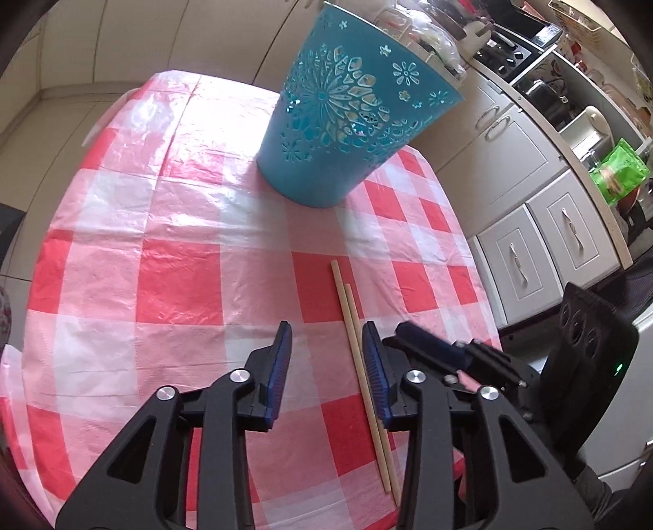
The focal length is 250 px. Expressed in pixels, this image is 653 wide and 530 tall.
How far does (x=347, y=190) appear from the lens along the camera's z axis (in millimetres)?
222

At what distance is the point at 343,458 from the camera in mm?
133

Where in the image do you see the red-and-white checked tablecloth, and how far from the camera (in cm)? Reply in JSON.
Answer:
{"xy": [172, 265], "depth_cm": 13.7}

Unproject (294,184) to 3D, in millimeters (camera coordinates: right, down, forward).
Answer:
(-25, -68, 202)

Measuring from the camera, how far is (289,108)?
15.5 cm

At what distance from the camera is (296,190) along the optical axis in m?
0.207

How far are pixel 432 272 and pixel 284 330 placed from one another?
223 mm

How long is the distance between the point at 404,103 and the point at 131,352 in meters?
0.214

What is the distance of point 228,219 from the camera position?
0.174 metres

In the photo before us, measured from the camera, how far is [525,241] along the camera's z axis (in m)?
0.600

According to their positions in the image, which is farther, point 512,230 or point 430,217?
point 512,230

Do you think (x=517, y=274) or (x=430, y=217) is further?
(x=517, y=274)

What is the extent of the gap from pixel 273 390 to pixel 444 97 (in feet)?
0.600

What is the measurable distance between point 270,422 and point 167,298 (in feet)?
0.333

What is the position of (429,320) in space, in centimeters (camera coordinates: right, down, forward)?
(10.9, 5.7, 23.9)

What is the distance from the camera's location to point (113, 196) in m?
0.127

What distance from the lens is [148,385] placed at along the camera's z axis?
98 mm

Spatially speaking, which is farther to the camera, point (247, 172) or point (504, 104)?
point (504, 104)

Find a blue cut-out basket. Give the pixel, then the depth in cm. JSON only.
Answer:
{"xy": [347, 118], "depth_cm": 14.1}
